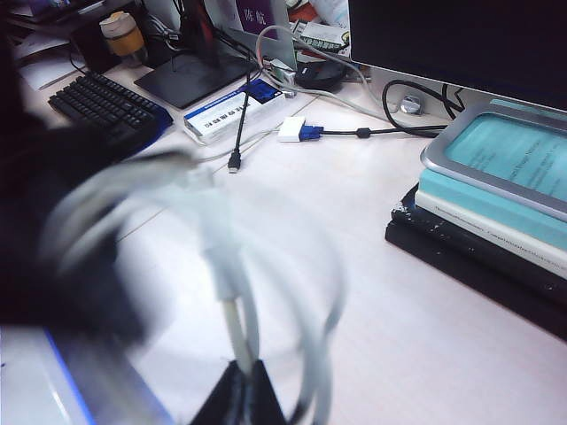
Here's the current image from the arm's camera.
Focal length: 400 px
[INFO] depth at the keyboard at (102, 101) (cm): 91.3
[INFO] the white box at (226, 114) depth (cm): 79.1
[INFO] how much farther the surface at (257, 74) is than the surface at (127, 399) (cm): 45.6
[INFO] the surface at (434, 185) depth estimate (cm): 46.5
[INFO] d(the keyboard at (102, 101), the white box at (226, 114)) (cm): 32.7
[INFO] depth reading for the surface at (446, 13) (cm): 39.8
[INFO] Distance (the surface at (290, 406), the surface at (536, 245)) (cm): 29.8
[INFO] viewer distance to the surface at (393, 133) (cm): 68.9
